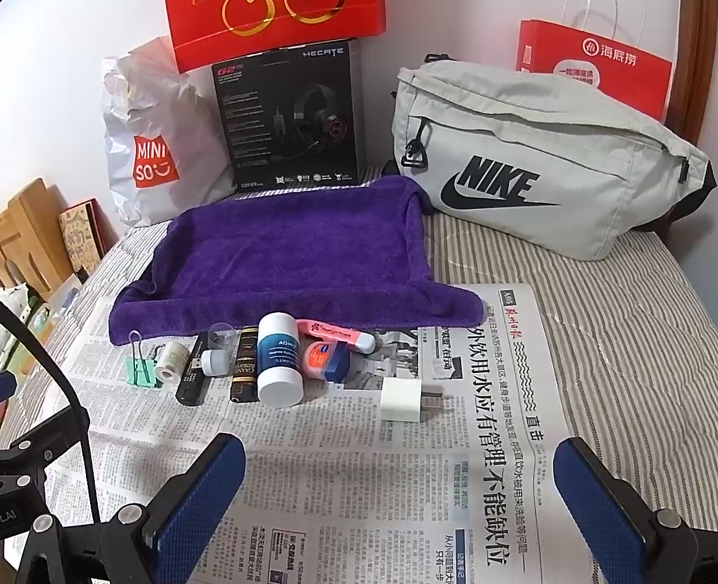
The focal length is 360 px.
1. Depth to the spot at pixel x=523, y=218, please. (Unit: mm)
Roughly 387 mm from the viewpoint.
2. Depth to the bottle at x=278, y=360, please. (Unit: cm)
I'd say 27.1 cm.
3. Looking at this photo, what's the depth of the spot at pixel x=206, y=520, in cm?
It's roughly 7.5 cm from the lens.
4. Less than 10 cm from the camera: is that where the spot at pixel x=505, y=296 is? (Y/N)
N
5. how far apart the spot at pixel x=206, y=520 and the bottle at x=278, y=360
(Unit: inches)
Close to 7.7 in.
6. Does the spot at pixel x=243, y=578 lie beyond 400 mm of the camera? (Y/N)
N
